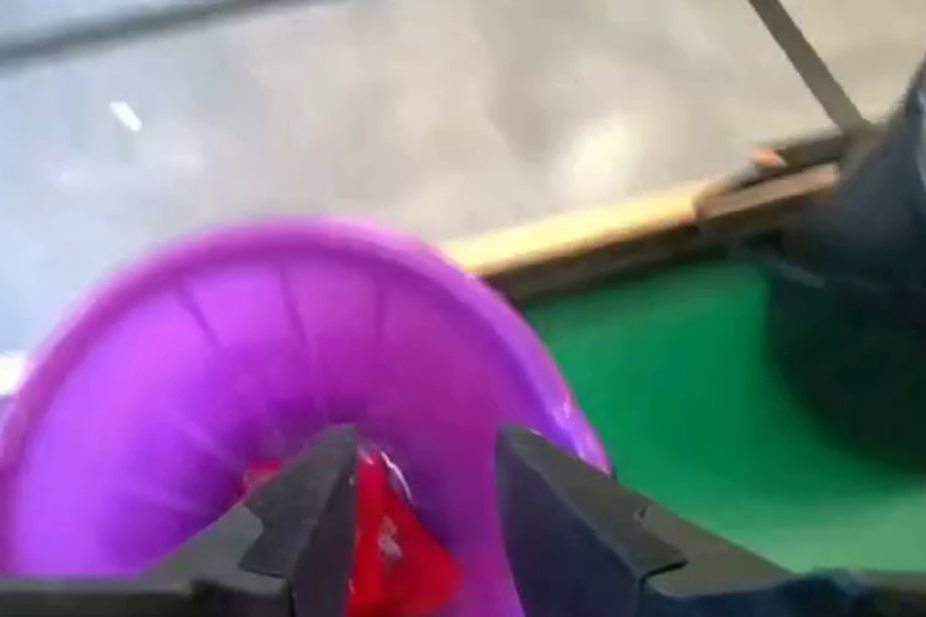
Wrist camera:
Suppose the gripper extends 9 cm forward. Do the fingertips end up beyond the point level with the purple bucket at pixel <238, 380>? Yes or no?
No
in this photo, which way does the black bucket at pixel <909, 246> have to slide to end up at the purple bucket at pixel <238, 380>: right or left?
Left
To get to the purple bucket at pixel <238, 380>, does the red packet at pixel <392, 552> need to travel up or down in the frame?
Up
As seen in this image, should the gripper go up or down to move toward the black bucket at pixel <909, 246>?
Up
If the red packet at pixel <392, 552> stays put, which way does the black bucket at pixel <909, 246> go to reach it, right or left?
Left
